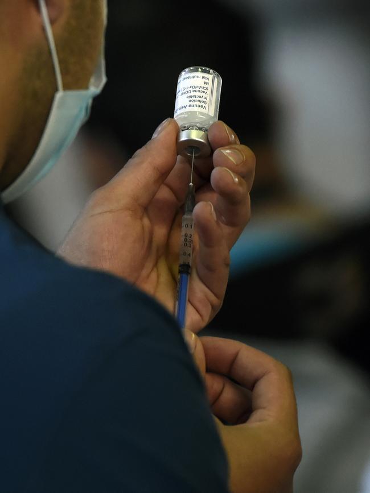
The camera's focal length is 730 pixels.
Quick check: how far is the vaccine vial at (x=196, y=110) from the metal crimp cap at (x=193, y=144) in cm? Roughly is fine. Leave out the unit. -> 2
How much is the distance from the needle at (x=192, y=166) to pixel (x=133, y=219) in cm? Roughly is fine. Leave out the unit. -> 4
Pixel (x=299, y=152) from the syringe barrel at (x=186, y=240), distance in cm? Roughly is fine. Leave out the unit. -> 13
